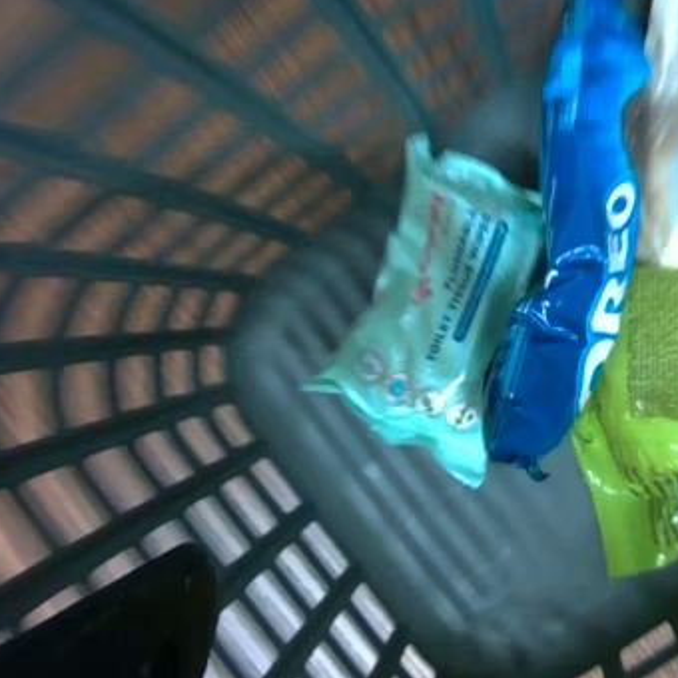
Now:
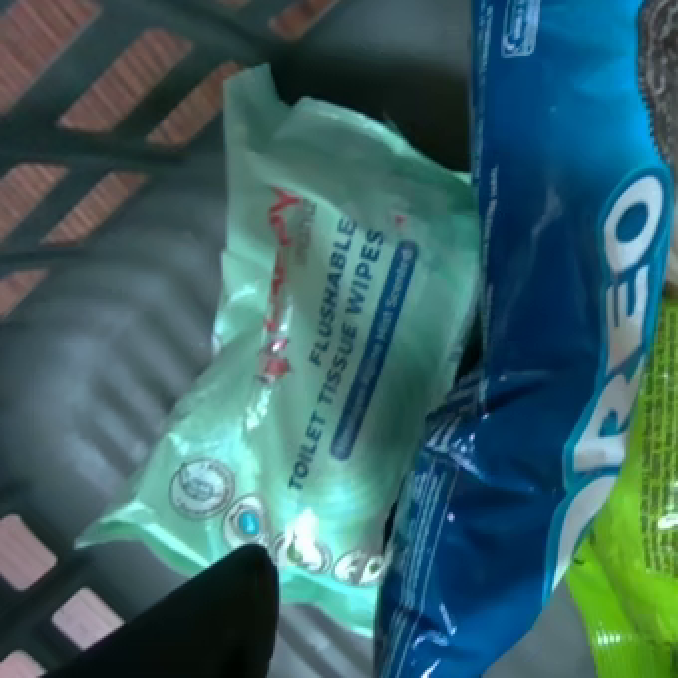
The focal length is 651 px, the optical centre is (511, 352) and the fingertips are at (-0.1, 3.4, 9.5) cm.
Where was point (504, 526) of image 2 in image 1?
[555, 353]
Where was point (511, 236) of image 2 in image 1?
[564, 206]
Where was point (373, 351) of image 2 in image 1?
[482, 279]
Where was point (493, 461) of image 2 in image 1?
[551, 318]
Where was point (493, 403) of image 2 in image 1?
[552, 286]
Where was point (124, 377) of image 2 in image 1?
[302, 326]
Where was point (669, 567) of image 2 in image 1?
[644, 411]
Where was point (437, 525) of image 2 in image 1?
[522, 350]
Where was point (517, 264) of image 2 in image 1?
[566, 218]
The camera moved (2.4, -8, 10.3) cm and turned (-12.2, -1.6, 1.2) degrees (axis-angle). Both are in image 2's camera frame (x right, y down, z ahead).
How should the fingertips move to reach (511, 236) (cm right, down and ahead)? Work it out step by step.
Match in image 1: (564, 206)
Lens distortion: small
Corrected for the turn = (564, 206) rotated by (12.2, 1.6, -1.2) degrees = (582, 49)
Disparity in y = 49 - 236 = -187 px
Pixels from centre = 49 - 352 = -303 px
Depth = (focal length · move down - pixels from centre · move ahead) / disparity = (651 · (-8) - (-303) · 10.3) / (-187) = (-5208 - (-3120.9)) / (-187) = -2087.1 / (-187) = 11.2 cm
Right of the camera = (x - centre x) · depth / focal length = (511 - 511) · 11.2 / 651 = 0.0 cm
Down from the camera = (y - centre y) · depth / focal length = (236 - 352) · 11.2 / 651 = -2.0 cm
Offset = (right, down, depth) - fingertips = (0.0, -2.0, 11.2) - (-0.1, 3.4, 9.5) = (0.1, -5.4, 1.7) cm
Would closing now pinch that exact spot? no
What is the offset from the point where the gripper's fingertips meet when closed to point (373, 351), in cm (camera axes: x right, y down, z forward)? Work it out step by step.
Match in image 1: (482, 279)
Lens distortion: small
Corrected for the turn = (482, 279) rotated by (12.2, 1.6, -1.2) degrees = (496, 134)
Disparity in y = 134 - 351 = -217 px
Pixels from centre = 134 - 352 = -218 px
Depth = (focal length · move down - pixels from centre · move ahead) / disparity = (651 · (-8) - (-218) · 10.3) / (-217) = (-5208 - (-2245.4)) / (-217) = -2962.6 / (-217) = 13.7 cm
Right of the camera = (x - centre x) · depth / focal length = (373 - 511) · 13.7 / 651 = -2.9 cm
Down from the camera = (y - centre y) · depth / focal length = (351 - 352) · 13.7 / 651 = 0.0 cm
Offset = (right, down, depth) - fingertips = (-2.9, 0.0, 13.7) - (-0.1, 3.4, 9.5) = (-2.8, -3.4, 4.2) cm
Would closing now pinch that exact spot? no
